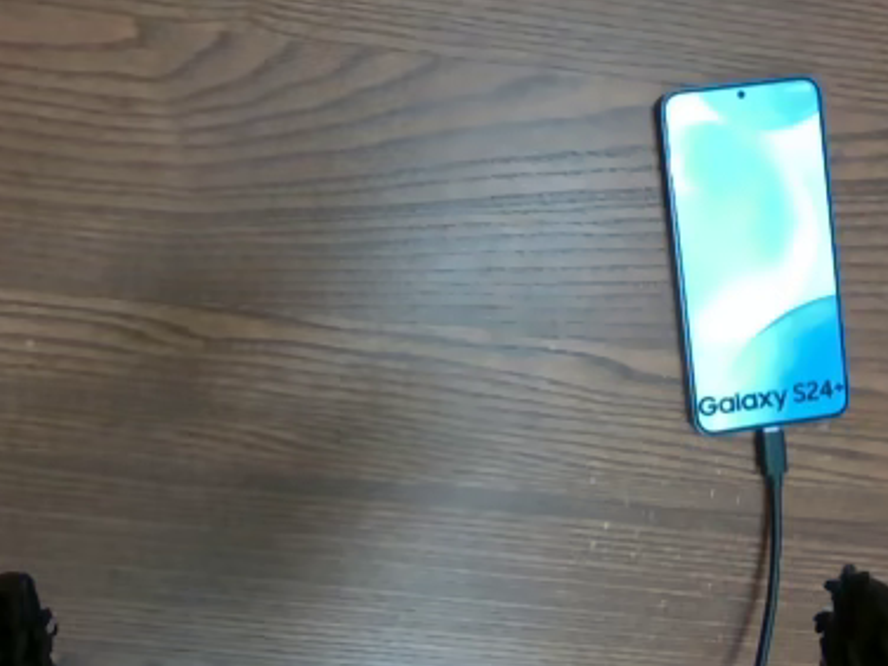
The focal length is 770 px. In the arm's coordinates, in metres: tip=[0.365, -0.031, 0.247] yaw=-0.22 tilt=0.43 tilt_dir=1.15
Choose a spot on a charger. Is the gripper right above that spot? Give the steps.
Charger: pixel (773, 560)
Going straight down, the gripper lands at: (362, 401)
Gap right in the picture ≈ 0.196 m
Gap up in the picture ≈ -0.075 m
Picture right, in the arm's axes = (cos(yaw), sin(yaw)) = (cos(-0.22), sin(-0.22)) = (0.976, -0.218)
Picture up, in the arm's axes = (-sin(yaw), cos(yaw)) = (0.218, 0.976)
Move = gap right × picture right + gap up × picture up = 0.196 × (0.976, -0.218) + (-0.075) × (0.218, 0.976) = (0.175, -0.116) m
New position = tip + move = (0.365, -0.031) + (0.175, -0.116) = (0.540, -0.147) m
Length of the move = √(0.175² + (-0.116)²) = 0.210 m
Lined up (within 0.02 m)? 0.210 ≥ 0.02, so no
